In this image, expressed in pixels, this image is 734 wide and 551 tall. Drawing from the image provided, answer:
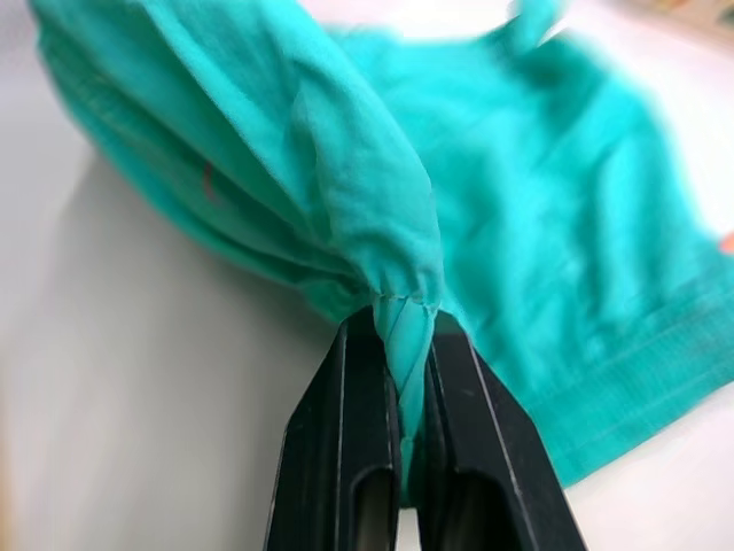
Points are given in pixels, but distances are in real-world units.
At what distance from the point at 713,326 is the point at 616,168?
3.54 inches

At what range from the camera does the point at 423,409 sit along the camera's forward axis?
0.06 m

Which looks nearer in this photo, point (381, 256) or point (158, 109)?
point (381, 256)

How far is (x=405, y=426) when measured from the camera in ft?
0.21

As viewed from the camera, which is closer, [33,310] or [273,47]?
[273,47]

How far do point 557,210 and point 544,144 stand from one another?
0.160 feet

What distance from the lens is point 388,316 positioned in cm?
6.9

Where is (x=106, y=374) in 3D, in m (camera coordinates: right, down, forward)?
(-0.094, 0.037, 0.159)

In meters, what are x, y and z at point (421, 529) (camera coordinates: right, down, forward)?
(0.008, 0.037, 0.064)

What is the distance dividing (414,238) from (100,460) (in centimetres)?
13.0

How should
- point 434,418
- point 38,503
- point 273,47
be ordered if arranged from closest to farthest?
point 434,418 < point 273,47 < point 38,503

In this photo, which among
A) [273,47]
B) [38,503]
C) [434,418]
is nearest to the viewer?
[434,418]

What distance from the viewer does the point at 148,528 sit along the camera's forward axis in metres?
0.13

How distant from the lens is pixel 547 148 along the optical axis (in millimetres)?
218

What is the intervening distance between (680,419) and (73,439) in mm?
191

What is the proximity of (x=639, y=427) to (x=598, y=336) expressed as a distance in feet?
0.10

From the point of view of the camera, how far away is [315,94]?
0.08 metres

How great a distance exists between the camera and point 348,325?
72mm

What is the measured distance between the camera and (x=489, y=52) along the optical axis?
0.27 metres

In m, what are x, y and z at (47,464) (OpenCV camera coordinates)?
(-0.100, 0.060, 0.138)

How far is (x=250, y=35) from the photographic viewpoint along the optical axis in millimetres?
87

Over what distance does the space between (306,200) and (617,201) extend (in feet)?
0.54

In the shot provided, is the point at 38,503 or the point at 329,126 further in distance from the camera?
the point at 38,503
